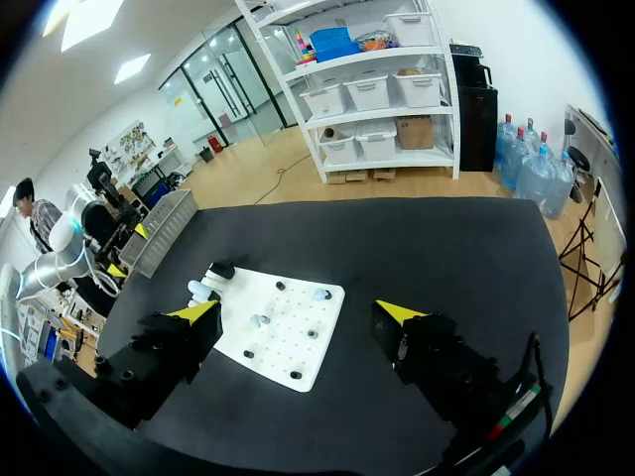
Relative to the camera, the point at 207,83 sits at a depth of 303 centimeters.
Of the point at 260,125 and the point at 480,269, the camera is closer to the point at 480,269.
From where the picture was taken, the point at 411,326 is about 7 centimeters away.
Relative to the camera, the point at 336,181 sits at a depth of 176 centimeters.
The distance from the camera to the point at 186,178 is 384 centimeters.
The camera is separated from the point at 141,246 by 64 centimeters.
